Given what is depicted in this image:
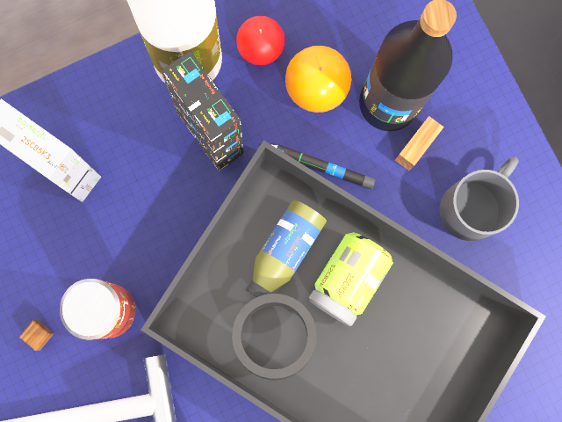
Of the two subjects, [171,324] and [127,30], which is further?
[127,30]

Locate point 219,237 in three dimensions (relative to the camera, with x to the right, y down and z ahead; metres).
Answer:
(-0.075, 0.033, 1.033)

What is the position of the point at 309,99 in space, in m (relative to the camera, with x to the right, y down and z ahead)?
(0.034, -0.133, 1.002)

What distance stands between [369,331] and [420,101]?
0.944ft

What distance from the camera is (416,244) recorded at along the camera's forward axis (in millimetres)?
982

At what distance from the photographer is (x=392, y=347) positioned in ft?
3.347

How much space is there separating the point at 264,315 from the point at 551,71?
129.3cm

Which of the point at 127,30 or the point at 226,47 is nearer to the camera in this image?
the point at 226,47

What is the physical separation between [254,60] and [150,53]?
13.8cm

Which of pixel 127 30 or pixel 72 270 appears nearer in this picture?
pixel 72 270

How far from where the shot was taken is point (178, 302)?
3.349 feet

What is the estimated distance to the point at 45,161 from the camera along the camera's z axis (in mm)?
871

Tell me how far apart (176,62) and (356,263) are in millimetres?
306

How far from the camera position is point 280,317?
102.2 cm

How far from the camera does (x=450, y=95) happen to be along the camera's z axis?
1068mm

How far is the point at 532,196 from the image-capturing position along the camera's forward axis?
41.46 inches

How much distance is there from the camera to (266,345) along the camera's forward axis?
1017 millimetres
